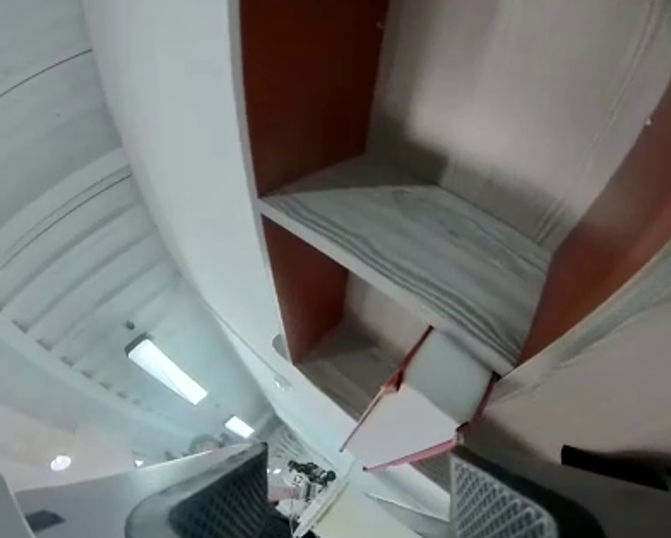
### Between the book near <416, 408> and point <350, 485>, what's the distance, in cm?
131.6 centimeters

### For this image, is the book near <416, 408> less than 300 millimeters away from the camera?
Yep

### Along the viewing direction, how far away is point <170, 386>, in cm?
198.1 centimeters

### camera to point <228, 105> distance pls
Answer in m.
0.414 meters

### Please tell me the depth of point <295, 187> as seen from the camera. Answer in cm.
21.3 centimeters

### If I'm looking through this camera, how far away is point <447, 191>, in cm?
22.8 centimeters

